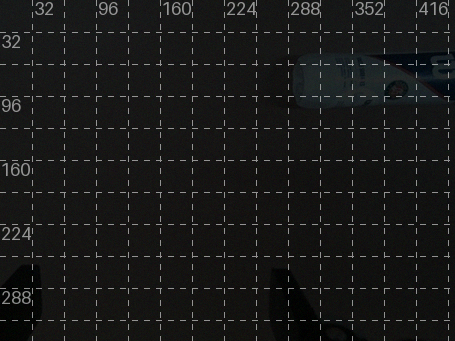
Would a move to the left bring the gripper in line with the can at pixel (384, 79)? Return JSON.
{"estimate": false}
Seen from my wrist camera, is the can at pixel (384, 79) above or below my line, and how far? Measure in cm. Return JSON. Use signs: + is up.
{"up_cm": 11.5}
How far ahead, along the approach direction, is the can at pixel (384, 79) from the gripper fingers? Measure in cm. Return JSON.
{"estimate_cm": 34.1}
